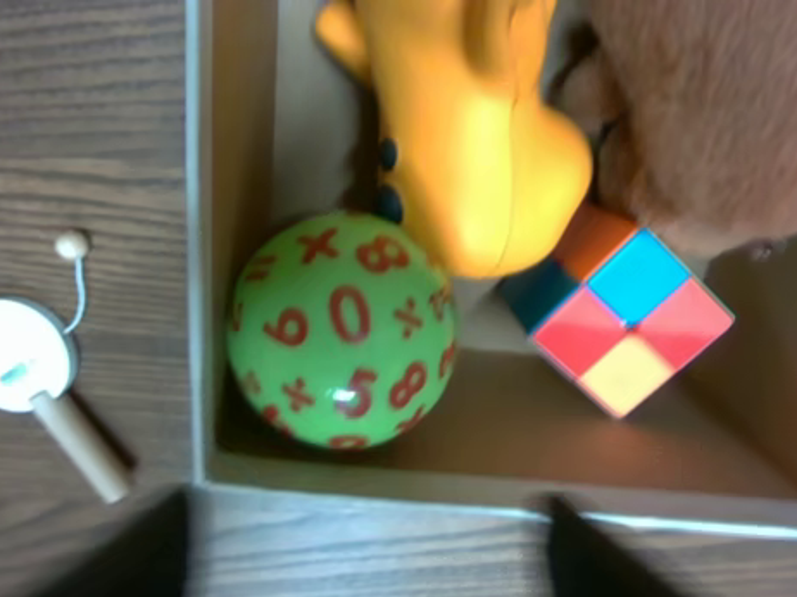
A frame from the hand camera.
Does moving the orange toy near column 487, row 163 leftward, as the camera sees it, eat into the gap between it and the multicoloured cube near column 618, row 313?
no
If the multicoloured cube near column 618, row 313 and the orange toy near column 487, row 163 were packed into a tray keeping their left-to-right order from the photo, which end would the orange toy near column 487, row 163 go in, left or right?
left
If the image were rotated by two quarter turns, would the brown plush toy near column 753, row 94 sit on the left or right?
left
